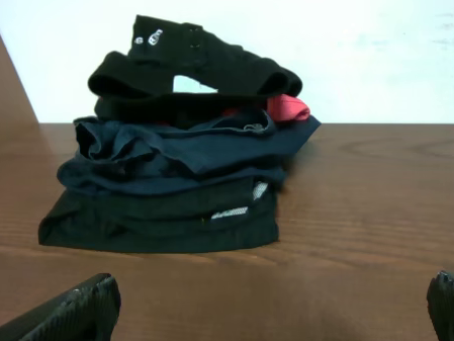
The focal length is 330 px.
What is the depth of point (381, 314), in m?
0.273
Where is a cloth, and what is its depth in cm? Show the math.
Pixel: (175, 223)
Edges: (40, 227), (274, 211)
Size in pixels = sqrt((274 - 40)**2 + (227 - 211)**2) = 235 px
Real size ~ 25.4 cm
Distance = focal length * real size / size in pixels = 330 * 25.4 / 235 = 35.7 cm
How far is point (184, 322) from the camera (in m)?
0.273
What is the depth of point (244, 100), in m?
0.349
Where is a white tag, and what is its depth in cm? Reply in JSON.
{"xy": [186, 86], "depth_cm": 35.0}
